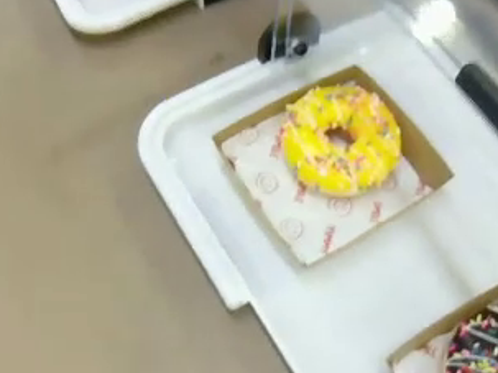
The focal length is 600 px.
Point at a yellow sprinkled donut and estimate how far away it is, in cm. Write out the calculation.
Position in the image: (349, 166)
Endpoints: (283, 140), (400, 140)
Size in pixels = 400 - 283 = 117 px
True size ≈ 9.1 cm
Depth = focal length × true size / size in pixels = 600 × 9.1 / 117 = 46.7 cm
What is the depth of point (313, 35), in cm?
46.9
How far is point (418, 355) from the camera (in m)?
0.41
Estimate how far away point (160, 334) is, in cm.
42.9
